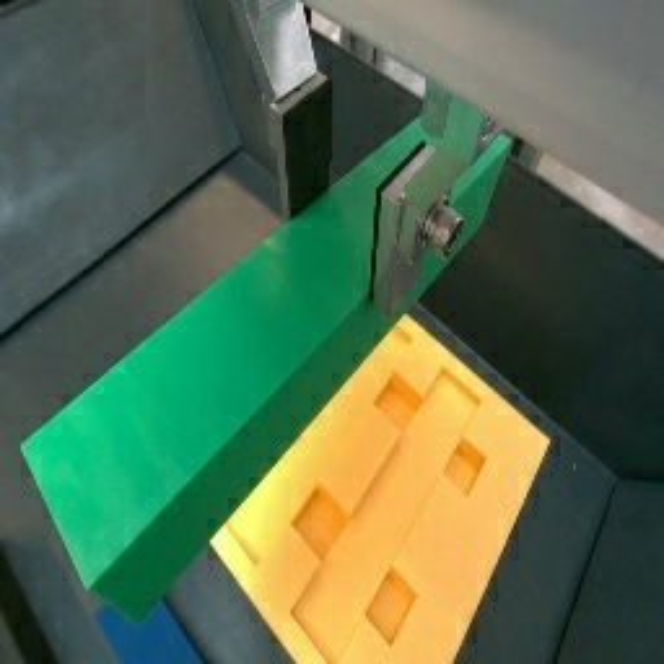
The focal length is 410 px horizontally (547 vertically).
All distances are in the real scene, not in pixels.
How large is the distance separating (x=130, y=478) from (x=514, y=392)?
0.406 metres

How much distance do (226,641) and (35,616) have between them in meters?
0.154

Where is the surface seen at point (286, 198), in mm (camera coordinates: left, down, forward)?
(13, -35, 143)

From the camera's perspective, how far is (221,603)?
1.074ft

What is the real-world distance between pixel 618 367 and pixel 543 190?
131 mm

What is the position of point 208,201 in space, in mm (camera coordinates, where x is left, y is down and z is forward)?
(151, -128, 525)

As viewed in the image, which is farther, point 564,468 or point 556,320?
point 564,468

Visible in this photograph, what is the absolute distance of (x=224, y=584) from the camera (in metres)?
0.333

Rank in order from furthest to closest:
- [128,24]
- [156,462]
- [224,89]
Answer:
[224,89], [128,24], [156,462]

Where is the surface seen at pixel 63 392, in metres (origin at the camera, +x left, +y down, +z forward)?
(0.261, 0.046, 0.401)

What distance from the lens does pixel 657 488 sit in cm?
34.9

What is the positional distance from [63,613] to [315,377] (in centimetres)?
32.2

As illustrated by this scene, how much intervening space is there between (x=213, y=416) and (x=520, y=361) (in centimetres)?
37.3

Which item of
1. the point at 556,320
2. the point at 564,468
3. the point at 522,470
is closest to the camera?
the point at 522,470

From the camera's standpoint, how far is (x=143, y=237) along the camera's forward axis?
0.495 metres

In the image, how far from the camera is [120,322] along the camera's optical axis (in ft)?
1.443

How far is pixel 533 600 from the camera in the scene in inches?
13.18

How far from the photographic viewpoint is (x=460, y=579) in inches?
11.48

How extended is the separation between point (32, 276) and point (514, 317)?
50.4 centimetres

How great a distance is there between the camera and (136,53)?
0.488m

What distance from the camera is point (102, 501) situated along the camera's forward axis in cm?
9.5

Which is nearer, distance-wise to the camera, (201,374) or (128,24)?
(201,374)

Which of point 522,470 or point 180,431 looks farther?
point 522,470
